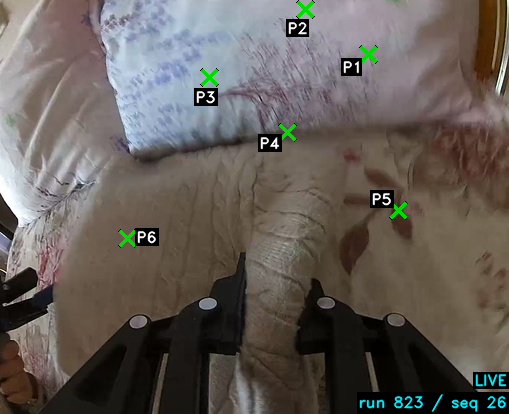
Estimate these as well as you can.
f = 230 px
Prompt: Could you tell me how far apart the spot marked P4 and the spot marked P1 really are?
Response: Approx. 103mm.

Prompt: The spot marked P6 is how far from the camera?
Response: Approx. 148mm.

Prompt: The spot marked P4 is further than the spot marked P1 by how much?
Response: Approx. 76mm.

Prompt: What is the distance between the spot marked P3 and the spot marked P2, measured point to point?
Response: Approx. 95mm.

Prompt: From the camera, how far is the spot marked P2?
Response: Approx. 117mm.

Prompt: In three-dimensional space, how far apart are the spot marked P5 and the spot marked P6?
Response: Approx. 197mm.

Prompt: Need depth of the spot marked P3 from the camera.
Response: Approx. 166mm.

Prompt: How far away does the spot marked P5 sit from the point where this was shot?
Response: Approx. 143mm.

